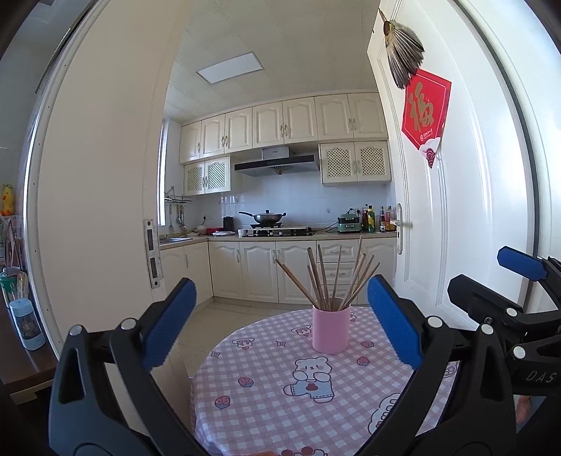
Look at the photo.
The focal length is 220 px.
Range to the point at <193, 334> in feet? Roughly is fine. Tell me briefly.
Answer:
About 5ft from the camera.
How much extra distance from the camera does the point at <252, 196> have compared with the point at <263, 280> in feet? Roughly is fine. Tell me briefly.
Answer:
Estimated 2ft.
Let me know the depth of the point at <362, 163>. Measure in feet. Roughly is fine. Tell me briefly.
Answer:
Close to 7ft.
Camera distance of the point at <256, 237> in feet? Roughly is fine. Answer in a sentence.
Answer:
That's 7ft.
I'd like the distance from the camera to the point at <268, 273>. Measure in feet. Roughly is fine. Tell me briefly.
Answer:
Around 7ft.
